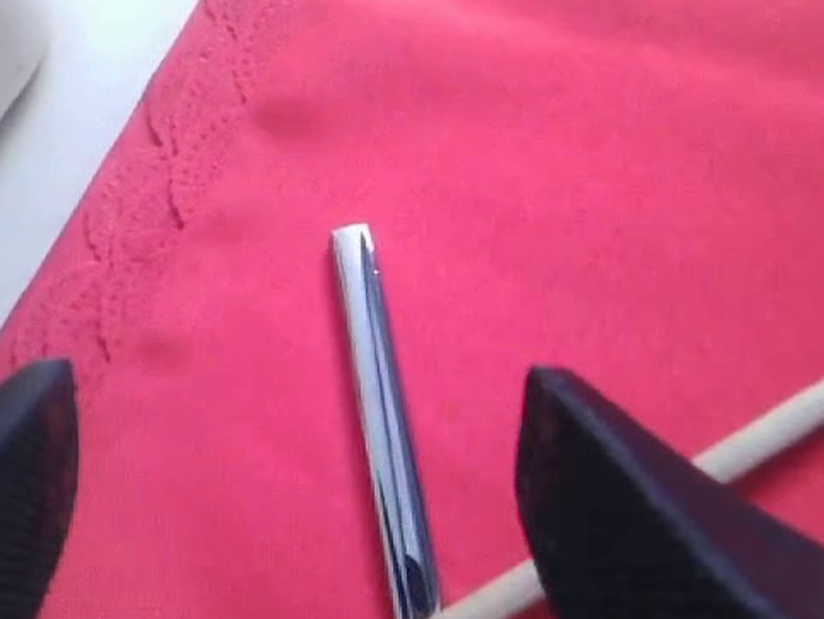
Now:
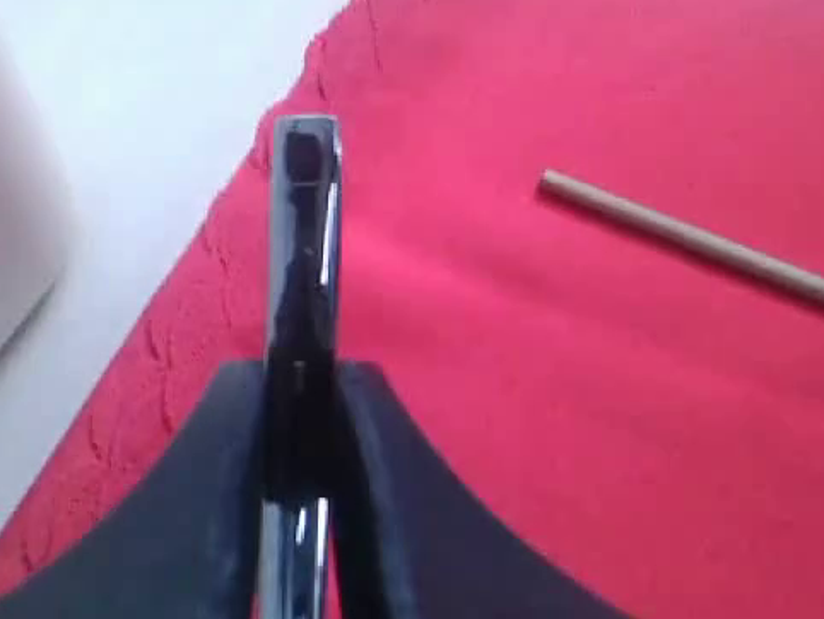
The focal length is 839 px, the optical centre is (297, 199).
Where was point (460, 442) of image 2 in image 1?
[537, 210]
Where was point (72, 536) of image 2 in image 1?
[74, 347]
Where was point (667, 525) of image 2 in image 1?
[810, 286]
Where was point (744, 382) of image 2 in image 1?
out of view
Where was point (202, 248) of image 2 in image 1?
[205, 18]
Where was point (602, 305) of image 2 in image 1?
[713, 35]
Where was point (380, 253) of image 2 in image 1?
[424, 3]
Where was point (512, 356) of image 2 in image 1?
[598, 106]
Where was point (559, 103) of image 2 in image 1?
out of view
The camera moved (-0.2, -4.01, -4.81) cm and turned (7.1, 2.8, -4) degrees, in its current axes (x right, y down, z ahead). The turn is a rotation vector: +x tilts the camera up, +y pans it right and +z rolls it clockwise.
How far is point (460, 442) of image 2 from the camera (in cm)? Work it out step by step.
Same point in image 1: (537, 210)
Lens distortion: small
Corrected for the turn = (537, 210) rotated by (-7.1, -2.8, 4) degrees = (491, 329)
Parallax in y = 329 - 442 = -113 px
Pixels from centre = 329 - 199 = 130 px
Depth = (focal length * move down - pixels from centre * move ahead) / parallax = (839 * (-4.01) - 130 * (-4.81)) / (-113) = (-3364.39 - (-625.3)) / (-113) = -2739.09 / (-113) = 24.2 cm
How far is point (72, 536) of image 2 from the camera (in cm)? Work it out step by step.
Same point in image 1: (74, 347)
Lens distortion: small
Corrected for the turn = (74, 347) rotated by (-7.1, -2.8, 4) degrees = (8, 442)
Parallax in y = 442 - 536 = -94 px
Pixels from centre = 442 - 199 = 243 px
Depth = (focal length * move down - pixels from centre * move ahead) / parallax = (839 * (-4.01) - 243 * (-4.81)) / (-94) = (-3364.39 - (-1168.83)) / (-94) = -2195.56 / (-94) = 23.4 cm
